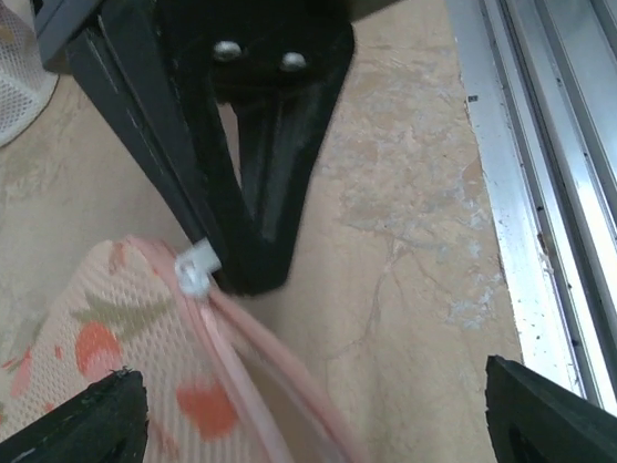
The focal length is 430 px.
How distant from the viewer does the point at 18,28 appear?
41.5 centimetres

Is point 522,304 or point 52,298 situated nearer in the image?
point 522,304

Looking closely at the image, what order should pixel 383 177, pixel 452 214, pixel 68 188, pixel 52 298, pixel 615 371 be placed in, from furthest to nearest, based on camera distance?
pixel 68 188, pixel 52 298, pixel 383 177, pixel 452 214, pixel 615 371

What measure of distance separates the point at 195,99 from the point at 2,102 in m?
0.418

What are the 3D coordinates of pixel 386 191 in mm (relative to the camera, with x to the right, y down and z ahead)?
(47, -24, 262)

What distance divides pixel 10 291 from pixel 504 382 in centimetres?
37.1

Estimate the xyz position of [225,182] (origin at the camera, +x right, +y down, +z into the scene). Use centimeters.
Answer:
(-2.1, -1.2, 10.8)

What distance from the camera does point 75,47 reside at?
0.111m

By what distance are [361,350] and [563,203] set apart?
0.434 feet

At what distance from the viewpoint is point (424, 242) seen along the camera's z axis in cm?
24.0

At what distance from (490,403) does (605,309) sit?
14.0cm

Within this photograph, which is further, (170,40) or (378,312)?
(378,312)

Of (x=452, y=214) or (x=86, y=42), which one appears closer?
(x=86, y=42)

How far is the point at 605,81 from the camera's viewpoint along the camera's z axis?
246 mm

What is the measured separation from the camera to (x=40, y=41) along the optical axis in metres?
0.125

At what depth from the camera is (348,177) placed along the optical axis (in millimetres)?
275

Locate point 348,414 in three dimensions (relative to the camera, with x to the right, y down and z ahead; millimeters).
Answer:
(20, 91, 214)

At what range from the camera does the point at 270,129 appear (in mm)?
132

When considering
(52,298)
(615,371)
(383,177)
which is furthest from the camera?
(52,298)

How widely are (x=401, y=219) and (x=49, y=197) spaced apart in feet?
1.002

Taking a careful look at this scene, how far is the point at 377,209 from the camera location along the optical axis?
0.258m

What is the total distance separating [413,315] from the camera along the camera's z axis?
225 millimetres

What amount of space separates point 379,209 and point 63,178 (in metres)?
0.285
